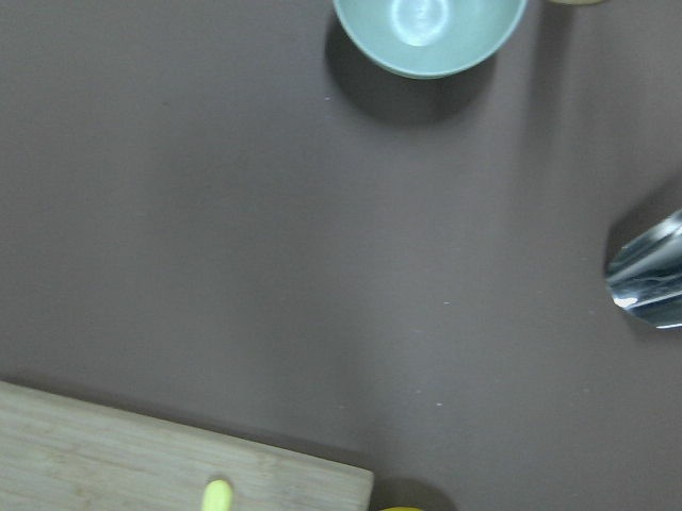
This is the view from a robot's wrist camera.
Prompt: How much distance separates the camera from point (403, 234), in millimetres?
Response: 398 millimetres

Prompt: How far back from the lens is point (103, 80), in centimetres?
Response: 40.5 centimetres

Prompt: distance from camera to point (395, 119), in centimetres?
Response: 39.5 centimetres

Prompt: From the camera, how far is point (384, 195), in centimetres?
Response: 39.8 centimetres

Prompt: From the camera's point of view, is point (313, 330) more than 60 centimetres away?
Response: no

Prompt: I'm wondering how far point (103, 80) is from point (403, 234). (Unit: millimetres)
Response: 277 millimetres

